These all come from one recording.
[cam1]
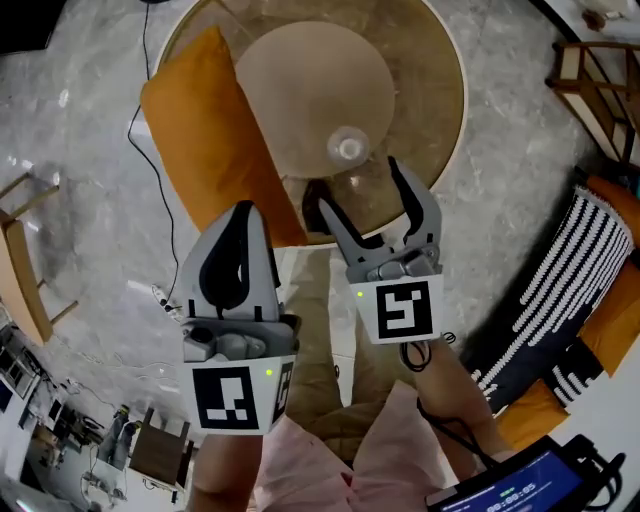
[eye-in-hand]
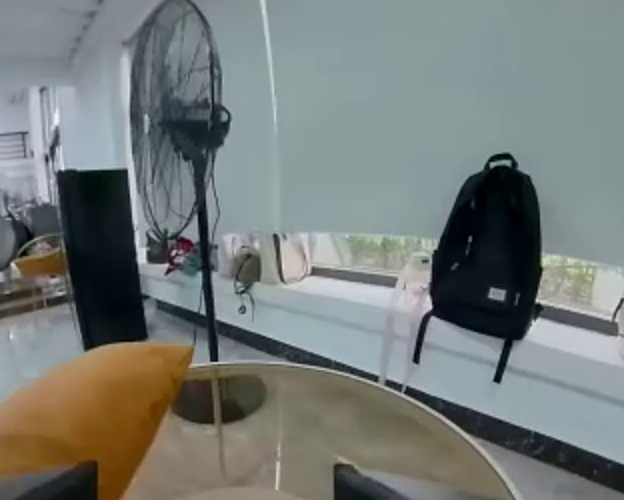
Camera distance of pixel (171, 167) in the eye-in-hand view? 965mm
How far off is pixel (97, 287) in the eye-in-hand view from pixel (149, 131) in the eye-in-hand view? 905mm
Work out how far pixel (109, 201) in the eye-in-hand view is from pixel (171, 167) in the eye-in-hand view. 631mm
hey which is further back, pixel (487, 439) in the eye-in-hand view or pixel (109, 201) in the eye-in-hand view pixel (109, 201) in the eye-in-hand view
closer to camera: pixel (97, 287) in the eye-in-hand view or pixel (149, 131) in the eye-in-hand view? pixel (149, 131) in the eye-in-hand view
